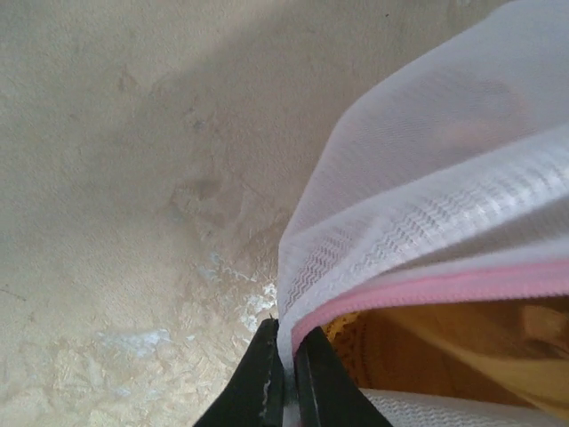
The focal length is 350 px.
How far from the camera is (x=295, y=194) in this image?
0.171 m

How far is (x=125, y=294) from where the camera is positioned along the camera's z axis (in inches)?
6.63

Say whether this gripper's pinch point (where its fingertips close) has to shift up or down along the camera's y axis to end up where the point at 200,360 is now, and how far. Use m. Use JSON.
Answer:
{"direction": "down", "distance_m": 0.042}

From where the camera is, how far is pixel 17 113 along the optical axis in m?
0.147

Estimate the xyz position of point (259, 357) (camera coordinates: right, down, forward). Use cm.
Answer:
(-0.6, 3.0, 7.2)

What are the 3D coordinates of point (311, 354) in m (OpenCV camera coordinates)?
(0.005, 0.029, 0.072)

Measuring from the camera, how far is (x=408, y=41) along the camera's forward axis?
16.4 cm

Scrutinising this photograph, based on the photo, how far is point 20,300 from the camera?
0.162 meters

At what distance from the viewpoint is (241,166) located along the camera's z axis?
6.47 inches

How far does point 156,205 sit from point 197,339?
0.072 m

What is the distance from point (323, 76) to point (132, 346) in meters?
0.162

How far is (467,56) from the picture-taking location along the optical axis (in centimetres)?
16.0

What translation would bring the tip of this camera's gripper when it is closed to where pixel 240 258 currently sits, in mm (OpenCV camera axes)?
(-24, -12, 78)

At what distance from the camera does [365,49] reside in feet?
0.531

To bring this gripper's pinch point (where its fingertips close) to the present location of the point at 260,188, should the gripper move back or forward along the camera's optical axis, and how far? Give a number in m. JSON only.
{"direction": "forward", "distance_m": 0.072}

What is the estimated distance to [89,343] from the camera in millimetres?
171

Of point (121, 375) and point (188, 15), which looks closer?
point (188, 15)

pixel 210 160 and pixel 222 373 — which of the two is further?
pixel 222 373

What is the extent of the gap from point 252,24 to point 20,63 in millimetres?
99

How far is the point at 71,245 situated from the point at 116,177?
0.039 metres

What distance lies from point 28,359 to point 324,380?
0.175 m

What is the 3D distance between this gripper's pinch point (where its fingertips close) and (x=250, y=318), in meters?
0.089

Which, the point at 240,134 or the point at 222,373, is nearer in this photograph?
the point at 240,134

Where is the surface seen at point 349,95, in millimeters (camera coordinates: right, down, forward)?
(30, -57, 165)

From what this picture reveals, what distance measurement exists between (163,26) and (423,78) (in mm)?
119
